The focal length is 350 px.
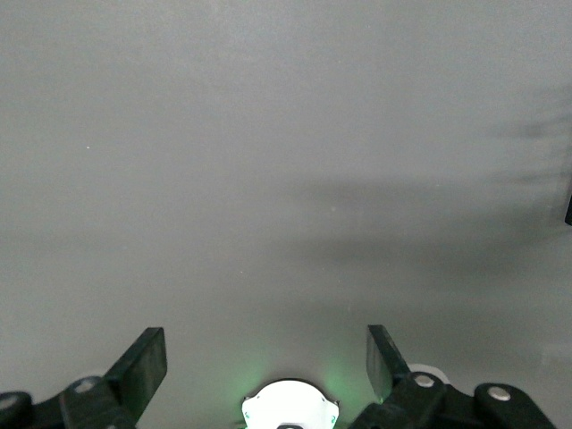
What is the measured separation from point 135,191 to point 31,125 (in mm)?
169

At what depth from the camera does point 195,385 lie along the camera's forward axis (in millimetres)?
666

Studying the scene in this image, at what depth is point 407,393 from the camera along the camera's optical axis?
100 millimetres

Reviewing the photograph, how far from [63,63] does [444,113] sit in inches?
20.74

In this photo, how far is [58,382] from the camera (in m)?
0.673

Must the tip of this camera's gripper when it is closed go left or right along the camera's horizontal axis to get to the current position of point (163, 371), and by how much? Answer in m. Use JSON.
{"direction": "left", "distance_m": 0.045}

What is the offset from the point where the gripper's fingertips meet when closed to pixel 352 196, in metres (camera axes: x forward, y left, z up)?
(0.357, -0.106, 0.096)

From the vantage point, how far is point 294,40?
449 mm

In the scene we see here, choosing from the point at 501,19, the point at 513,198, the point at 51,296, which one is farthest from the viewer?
the point at 51,296

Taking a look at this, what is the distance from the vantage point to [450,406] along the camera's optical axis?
101 millimetres

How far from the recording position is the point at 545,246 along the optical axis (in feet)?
1.777

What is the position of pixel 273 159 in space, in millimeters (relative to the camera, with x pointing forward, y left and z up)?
(506, 23, 86)

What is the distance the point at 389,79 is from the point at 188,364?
0.593 meters

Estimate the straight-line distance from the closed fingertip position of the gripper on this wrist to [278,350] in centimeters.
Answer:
49.8

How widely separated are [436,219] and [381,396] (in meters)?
0.452

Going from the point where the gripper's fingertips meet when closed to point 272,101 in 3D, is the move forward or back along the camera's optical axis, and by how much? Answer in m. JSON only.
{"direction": "forward", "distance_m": 0.313}

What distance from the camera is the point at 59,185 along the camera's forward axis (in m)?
0.529

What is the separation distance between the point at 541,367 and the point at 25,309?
0.933 m

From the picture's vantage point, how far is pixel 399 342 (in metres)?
0.614

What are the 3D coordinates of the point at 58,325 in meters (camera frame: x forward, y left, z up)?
(0.624, 0.419, -0.195)

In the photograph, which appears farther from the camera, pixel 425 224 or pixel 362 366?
pixel 362 366

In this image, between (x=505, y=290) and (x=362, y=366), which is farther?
(x=362, y=366)

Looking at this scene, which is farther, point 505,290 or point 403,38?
point 505,290

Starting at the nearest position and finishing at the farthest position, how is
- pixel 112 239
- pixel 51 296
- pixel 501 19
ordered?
pixel 501 19 → pixel 112 239 → pixel 51 296

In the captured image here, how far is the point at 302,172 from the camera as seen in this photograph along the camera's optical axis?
511 millimetres

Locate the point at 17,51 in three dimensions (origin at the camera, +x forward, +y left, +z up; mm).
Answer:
(464, 365, 225)

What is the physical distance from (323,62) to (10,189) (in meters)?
0.511
